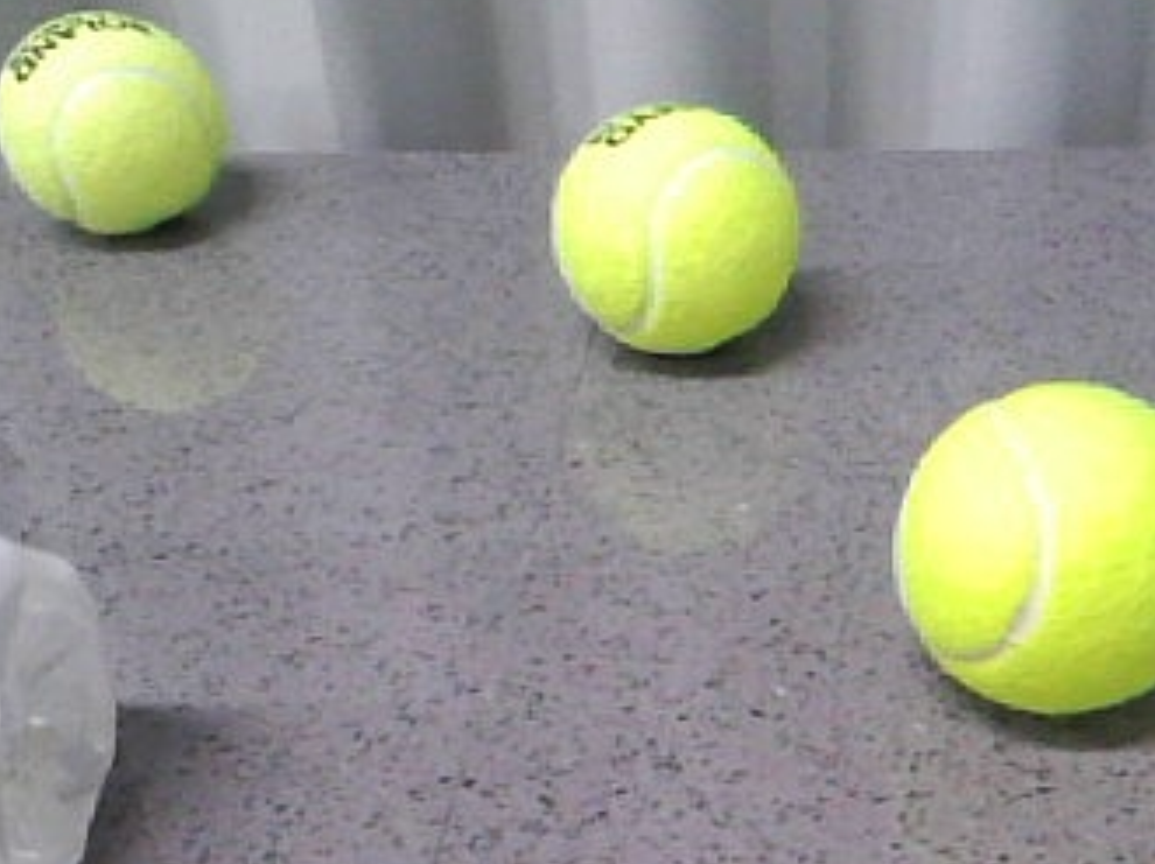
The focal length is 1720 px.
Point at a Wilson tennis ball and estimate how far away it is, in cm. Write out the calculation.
Position in the image: (106, 106)
Endpoints: (61, 218), (156, 27)
Span in pixels = √((156 − 61)² + (218 − 27)²) = 213 px
True span ≈ 6.5 cm
Depth = focal length × true span / span in pixels = 1720 × 6.5 / 213 = 52.5 cm
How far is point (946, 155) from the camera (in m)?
0.60
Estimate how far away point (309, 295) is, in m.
0.53
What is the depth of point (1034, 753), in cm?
35.2
